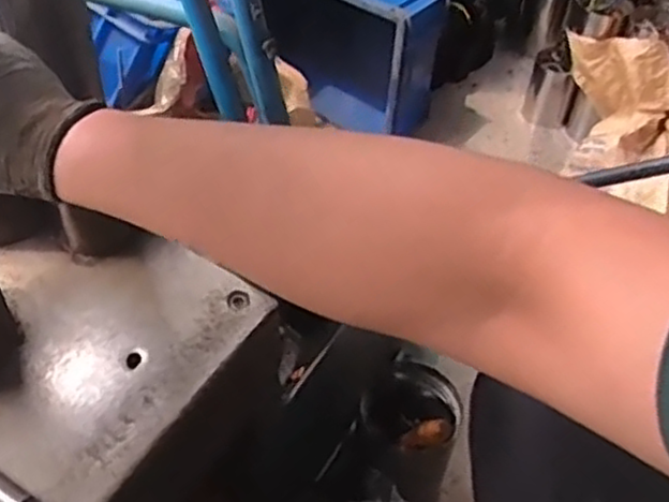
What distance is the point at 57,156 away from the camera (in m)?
0.407

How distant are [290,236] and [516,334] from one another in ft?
0.368

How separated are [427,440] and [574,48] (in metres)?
0.844

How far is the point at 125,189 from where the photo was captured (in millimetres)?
404

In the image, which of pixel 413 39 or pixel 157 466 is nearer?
pixel 157 466

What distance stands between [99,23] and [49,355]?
1.435 feet

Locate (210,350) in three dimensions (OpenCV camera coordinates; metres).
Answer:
(-0.103, 0.081, 0.619)

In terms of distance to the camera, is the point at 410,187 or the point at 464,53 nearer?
the point at 410,187

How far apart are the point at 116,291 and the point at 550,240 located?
0.437 m

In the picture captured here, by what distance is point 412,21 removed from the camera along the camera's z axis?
4.309 feet

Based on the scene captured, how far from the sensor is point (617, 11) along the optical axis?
55.42 inches

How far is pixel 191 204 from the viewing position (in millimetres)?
389

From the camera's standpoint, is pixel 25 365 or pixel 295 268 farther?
pixel 25 365

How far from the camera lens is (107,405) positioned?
582 mm

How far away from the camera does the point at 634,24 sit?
1.319m

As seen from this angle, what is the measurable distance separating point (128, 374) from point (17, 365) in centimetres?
9.1

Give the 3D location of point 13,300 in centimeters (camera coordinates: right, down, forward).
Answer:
(-28.0, 4.4, 63.8)

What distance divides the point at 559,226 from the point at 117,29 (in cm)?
68.5

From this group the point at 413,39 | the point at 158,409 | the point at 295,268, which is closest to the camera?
the point at 295,268

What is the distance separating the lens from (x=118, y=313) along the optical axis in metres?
0.637

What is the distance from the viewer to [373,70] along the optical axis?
142.2 cm

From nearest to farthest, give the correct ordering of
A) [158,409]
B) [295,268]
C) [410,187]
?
1. [410,187]
2. [295,268]
3. [158,409]

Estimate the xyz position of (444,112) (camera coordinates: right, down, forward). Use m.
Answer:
(0.215, -0.280, 1.535)
